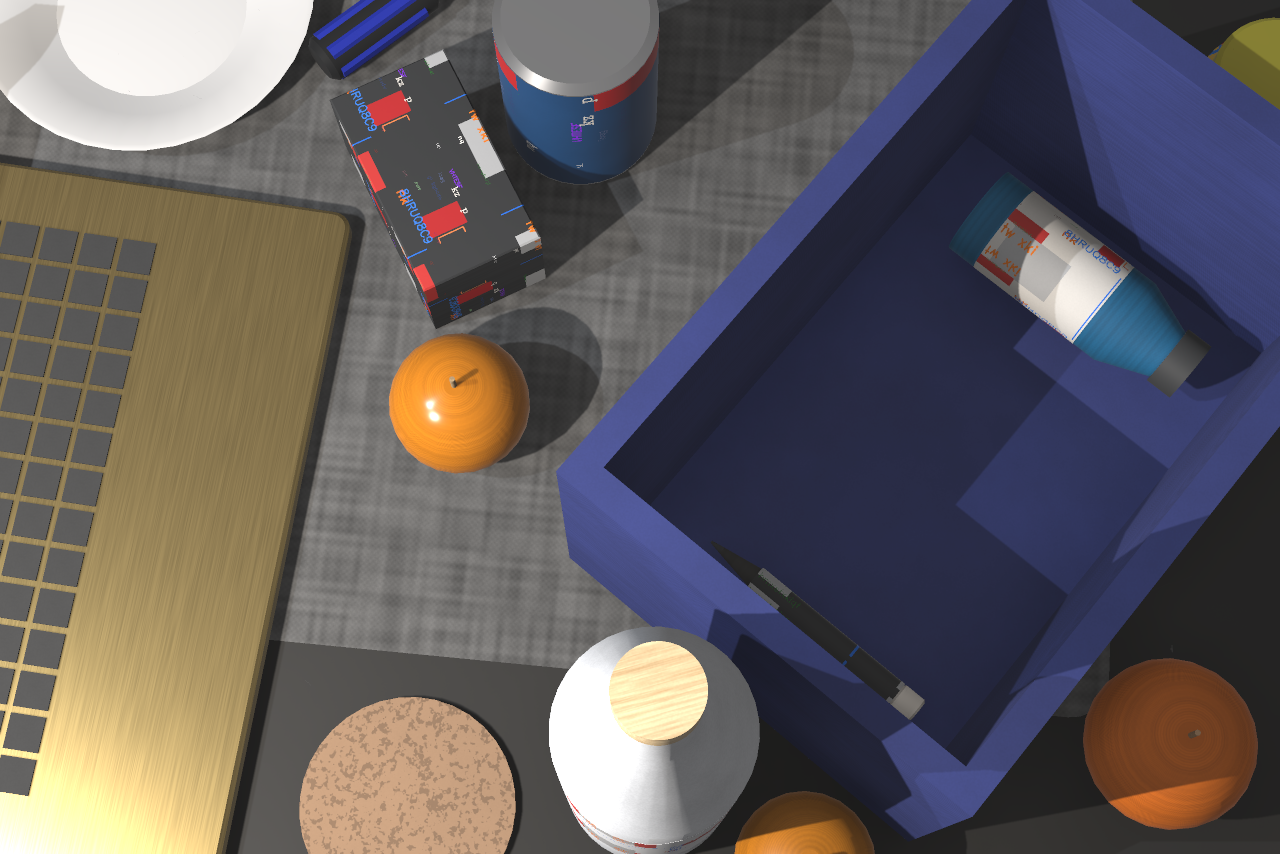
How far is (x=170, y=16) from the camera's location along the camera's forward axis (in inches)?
38.29

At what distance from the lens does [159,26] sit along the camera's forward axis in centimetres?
97.1

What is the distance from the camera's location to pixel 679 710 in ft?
1.933

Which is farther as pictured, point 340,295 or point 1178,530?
point 340,295

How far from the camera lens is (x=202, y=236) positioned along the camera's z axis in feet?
3.064

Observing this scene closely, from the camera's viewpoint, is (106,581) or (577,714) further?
(106,581)

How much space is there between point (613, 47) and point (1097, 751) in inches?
14.56

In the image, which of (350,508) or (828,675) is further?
(350,508)

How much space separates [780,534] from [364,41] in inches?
12.32

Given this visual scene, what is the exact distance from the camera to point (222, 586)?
890 mm

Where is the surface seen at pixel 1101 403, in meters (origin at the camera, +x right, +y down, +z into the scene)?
(0.218, -0.011, 0.924)

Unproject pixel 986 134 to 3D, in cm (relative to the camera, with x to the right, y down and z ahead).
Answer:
(16.8, -14.2, 94.8)

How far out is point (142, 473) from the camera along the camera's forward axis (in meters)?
0.904

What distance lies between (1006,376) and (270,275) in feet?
1.159

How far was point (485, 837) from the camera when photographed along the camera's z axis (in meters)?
0.870

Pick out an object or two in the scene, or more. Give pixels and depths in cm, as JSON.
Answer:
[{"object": "box", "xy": [440, 188], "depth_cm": 89.3}, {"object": "marker", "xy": [825, 634], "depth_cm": 88.3}]

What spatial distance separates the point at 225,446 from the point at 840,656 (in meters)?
0.300

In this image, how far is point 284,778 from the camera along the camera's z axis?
2.888 ft
